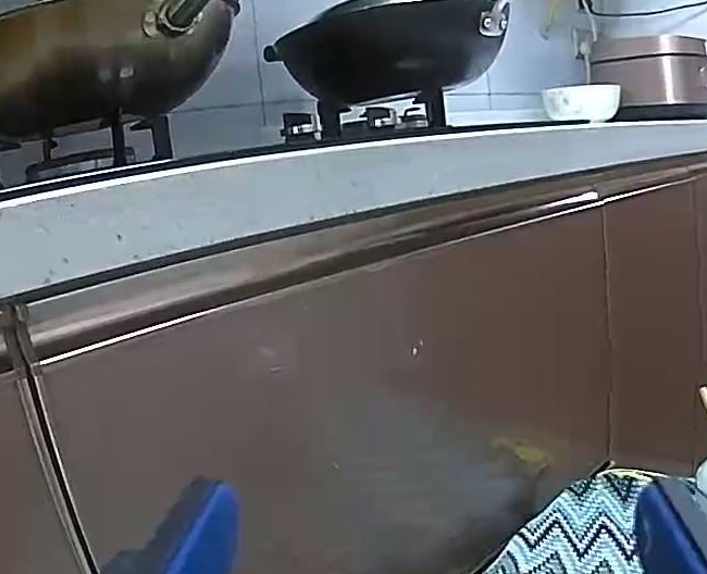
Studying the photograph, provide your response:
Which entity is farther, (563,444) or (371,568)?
(563,444)

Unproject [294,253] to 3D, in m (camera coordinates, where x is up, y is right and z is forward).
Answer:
(0.020, -0.037, 0.410)

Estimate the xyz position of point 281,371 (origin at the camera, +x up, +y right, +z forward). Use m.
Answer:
(-0.052, -0.045, 0.410)

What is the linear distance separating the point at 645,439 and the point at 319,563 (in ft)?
1.766

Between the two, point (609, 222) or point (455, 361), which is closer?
point (455, 361)

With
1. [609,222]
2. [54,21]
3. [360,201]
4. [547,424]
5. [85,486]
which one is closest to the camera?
[85,486]

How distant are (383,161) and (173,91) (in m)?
0.279

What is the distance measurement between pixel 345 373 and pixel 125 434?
159 millimetres

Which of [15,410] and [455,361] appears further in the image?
[455,361]

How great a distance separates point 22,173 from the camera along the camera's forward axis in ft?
1.910

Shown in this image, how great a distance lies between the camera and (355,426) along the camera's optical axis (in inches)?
17.90

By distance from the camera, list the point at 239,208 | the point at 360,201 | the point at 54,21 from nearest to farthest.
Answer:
the point at 239,208, the point at 360,201, the point at 54,21

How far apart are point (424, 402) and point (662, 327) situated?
45.8 cm

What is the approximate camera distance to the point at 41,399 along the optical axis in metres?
0.311

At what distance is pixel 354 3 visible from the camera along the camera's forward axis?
2.544 ft

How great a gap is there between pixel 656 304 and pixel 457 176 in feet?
1.394

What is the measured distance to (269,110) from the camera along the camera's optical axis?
1.067 metres

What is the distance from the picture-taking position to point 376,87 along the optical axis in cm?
82.2

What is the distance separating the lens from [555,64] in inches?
62.18

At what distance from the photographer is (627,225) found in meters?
0.705

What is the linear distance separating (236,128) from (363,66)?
310 millimetres

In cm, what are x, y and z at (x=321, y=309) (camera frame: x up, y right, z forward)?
(-1.4, -2.1, 42.7)

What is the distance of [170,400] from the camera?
0.361 meters
